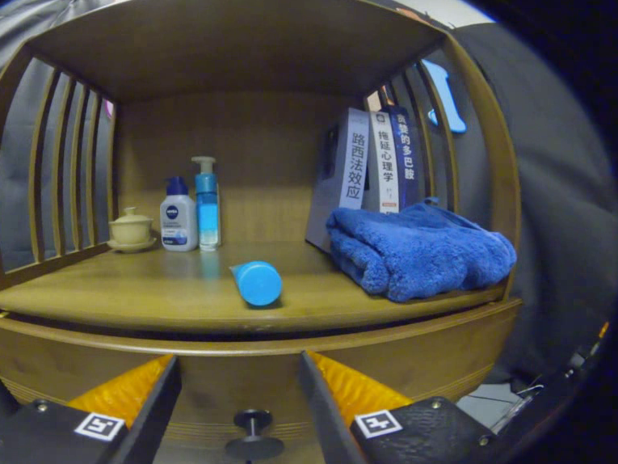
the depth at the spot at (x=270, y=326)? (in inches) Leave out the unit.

6.5

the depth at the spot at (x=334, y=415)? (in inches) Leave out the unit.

3.0

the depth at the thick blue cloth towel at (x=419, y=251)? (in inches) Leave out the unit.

7.9

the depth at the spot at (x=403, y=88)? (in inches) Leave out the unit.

14.9

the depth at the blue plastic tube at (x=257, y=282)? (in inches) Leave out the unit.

7.0

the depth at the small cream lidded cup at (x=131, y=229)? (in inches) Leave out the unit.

14.5

